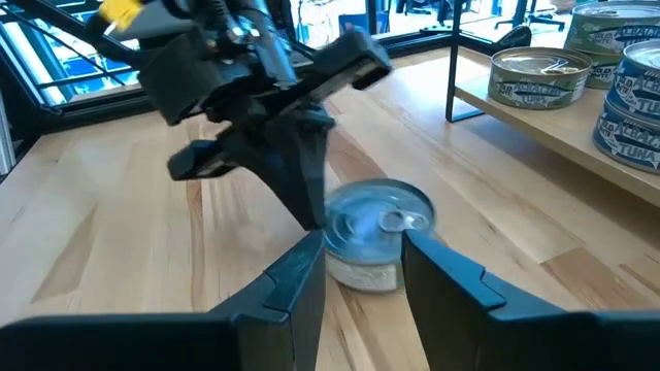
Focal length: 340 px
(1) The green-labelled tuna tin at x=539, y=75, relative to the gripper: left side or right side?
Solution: right
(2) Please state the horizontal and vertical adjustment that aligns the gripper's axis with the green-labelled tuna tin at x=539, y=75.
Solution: right 168 mm / up 44 mm
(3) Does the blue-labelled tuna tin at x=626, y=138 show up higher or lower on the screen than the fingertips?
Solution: higher
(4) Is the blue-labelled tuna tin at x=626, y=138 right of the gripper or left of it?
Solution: right
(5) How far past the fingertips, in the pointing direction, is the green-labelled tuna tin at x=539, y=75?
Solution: approx. 215 mm
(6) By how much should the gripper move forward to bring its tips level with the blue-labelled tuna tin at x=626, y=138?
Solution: approx. 128 mm
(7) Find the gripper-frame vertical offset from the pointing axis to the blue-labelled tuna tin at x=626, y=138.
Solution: up 6 mm
